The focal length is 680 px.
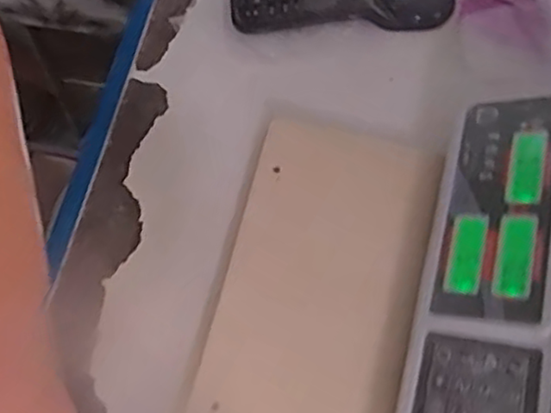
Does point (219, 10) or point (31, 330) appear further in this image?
point (219, 10)

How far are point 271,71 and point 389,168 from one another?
5.66 inches

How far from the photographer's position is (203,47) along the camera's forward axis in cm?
63.9

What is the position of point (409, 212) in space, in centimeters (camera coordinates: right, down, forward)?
(10.7, 0.3, 56.4)

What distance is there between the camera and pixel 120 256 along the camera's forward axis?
0.562 metres

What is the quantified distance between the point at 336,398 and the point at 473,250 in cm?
14.6

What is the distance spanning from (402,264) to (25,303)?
1.050 ft

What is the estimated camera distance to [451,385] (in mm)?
476

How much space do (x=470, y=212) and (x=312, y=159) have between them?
5.33 inches

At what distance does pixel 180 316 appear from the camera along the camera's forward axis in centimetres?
54.1

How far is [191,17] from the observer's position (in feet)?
2.144

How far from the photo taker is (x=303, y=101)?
2.021 feet

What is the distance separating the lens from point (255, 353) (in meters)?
0.531

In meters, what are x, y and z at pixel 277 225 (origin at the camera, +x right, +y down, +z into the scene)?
(0.001, 0.014, 0.566)

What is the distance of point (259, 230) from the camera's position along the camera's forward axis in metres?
0.563

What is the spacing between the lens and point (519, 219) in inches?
19.64

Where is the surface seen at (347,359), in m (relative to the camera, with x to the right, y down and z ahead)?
(0.053, 0.112, 0.534)

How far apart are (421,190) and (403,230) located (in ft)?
0.129

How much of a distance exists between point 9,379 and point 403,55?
47.3 centimetres

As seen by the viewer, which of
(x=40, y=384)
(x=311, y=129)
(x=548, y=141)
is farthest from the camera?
(x=311, y=129)

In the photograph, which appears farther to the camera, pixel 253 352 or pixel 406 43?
pixel 406 43

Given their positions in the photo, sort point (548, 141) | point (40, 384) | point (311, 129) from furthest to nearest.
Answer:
point (311, 129) → point (548, 141) → point (40, 384)

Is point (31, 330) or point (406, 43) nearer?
point (31, 330)
